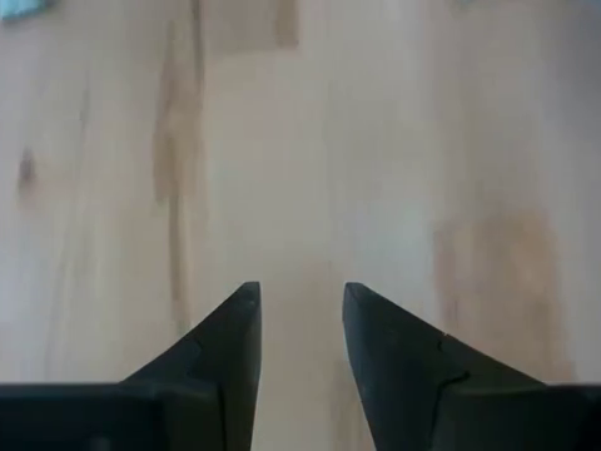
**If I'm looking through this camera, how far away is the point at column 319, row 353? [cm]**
Approximately 15.5 centimeters.

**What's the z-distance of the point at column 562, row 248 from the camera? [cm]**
The point at column 562, row 248 sits about 15.8 centimeters away.

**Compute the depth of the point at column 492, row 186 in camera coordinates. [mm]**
Its depth is about 163 millimeters.

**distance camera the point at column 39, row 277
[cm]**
16.5 centimeters, roughly.

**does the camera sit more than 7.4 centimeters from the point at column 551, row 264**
Yep

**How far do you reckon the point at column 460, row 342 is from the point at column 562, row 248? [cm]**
10.9 centimeters

